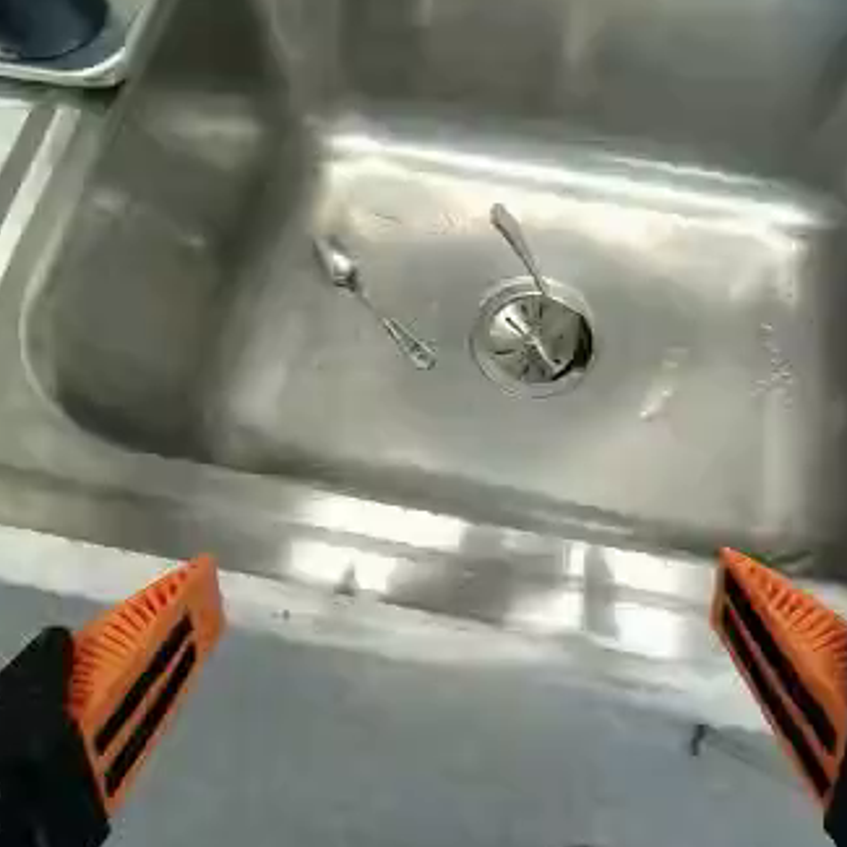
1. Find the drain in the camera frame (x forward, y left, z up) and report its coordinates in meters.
0.545, -0.063, 0.073
